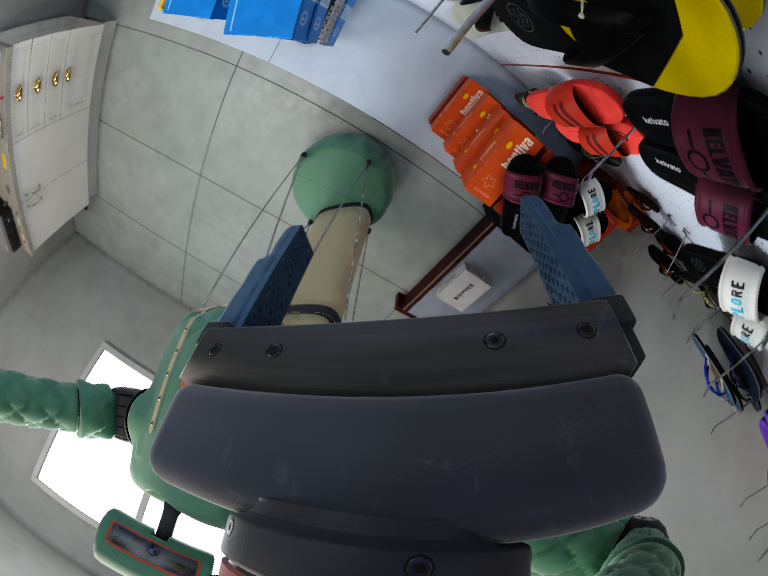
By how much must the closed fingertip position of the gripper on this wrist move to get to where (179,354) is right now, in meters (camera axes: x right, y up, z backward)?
(-0.426, -0.166, -0.357)

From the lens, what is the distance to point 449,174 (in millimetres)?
1512

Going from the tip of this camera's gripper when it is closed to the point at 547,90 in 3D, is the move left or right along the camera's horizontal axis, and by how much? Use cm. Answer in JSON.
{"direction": "right", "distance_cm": 32.3}

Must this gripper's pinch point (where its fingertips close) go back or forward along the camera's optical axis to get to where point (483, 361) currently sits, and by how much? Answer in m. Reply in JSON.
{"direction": "back", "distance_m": 0.094}

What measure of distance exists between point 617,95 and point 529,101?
266 mm

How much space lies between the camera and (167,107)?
1.30m

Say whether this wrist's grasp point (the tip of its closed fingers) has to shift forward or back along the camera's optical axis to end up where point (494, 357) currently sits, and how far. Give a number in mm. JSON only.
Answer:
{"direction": "back", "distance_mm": 94}

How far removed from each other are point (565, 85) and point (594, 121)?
0.10 m

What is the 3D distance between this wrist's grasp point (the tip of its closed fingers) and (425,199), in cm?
156.4

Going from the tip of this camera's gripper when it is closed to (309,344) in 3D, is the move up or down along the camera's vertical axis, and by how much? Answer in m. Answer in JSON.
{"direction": "down", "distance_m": 0.045}

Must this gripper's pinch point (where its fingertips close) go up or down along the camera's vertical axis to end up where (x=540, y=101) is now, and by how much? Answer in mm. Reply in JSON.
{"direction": "up", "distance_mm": 387}

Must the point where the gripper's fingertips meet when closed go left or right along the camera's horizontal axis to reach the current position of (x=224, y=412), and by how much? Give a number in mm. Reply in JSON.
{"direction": "left", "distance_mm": 48}

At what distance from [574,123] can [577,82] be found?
0.09m

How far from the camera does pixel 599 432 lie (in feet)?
0.12

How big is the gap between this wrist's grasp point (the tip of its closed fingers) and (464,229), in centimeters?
166.9

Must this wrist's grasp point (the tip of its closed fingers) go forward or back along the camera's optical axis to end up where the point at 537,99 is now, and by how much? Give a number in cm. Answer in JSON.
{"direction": "forward", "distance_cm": 38.0}

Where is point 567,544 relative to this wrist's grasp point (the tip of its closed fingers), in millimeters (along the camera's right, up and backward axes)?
(210, -344, -77)

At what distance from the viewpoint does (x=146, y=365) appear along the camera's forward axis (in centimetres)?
196.5

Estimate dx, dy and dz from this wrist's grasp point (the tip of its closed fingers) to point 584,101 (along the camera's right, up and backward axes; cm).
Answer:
(36.4, 31.9, -25.7)

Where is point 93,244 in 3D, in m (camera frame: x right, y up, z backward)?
(-3.056, 0.458, -2.127)
